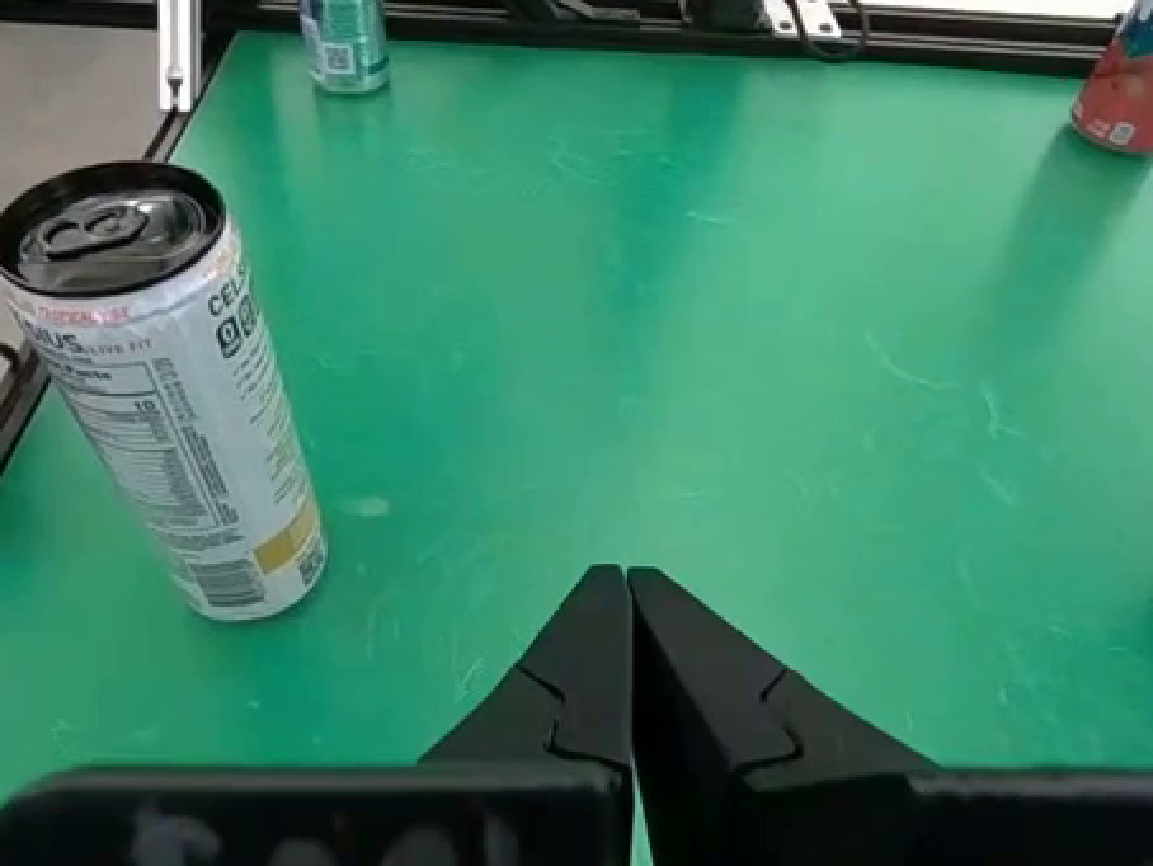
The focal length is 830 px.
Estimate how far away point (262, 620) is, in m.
0.305
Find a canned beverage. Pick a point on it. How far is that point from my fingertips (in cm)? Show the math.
Where the fingertips would meet: pixel (630, 600), depth ≈ 10.9 cm
Canned beverage: pixel (118, 257), depth ≈ 19.6 cm
Forward = object depth - fingertip depth = 19.6 - 10.9 = 8.7 cm
Right of the fingertips ≈ -11.4 cm
Down from the fingertips ≈ -6.7 cm
Distance = sqrt(forward^2 + right^2 + down^2) = sqrt(8.7^2 + (-11.4)^2 + (-6.7)^2) = 15.8 cm
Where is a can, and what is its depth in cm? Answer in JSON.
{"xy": [1144, 59], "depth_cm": 50.9}
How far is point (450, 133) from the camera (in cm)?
52.6
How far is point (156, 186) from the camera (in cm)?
21.3
